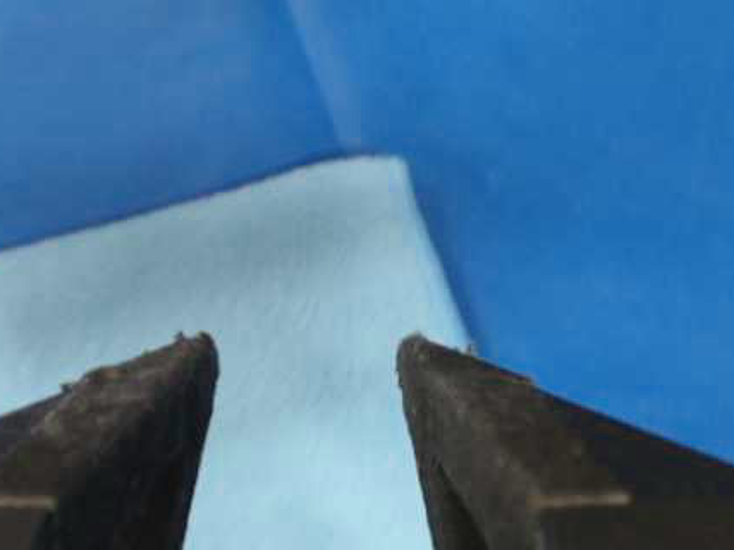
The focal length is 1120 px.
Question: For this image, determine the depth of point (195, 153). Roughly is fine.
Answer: Roughly 336 millimetres.

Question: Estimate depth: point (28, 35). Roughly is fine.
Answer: 345 millimetres or so.

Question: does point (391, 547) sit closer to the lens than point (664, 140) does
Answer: yes

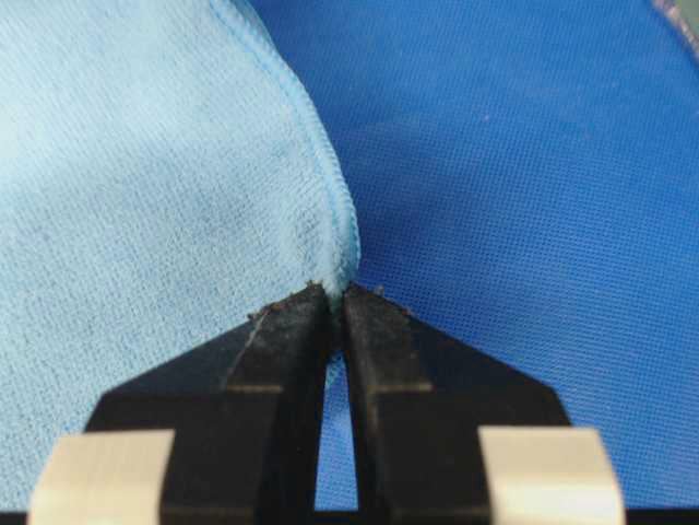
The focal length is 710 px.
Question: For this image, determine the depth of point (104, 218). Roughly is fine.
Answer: Roughly 189 millimetres.

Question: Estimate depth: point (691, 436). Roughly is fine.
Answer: 198 millimetres or so.

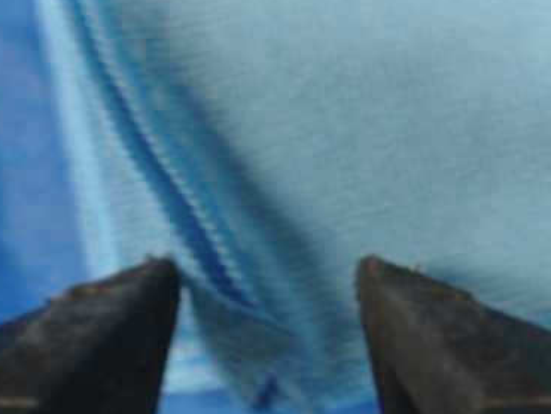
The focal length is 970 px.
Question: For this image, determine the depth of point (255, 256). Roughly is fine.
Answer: Roughly 184 millimetres.

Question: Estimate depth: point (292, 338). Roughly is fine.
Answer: 179 millimetres or so.

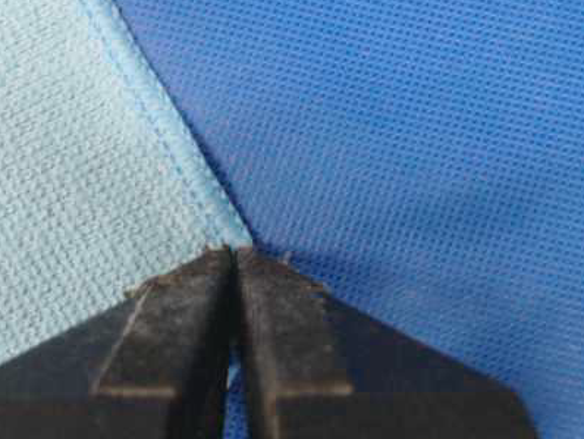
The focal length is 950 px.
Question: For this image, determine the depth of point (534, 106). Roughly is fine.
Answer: Roughly 157 millimetres.

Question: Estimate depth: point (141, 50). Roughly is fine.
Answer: 164 millimetres or so.

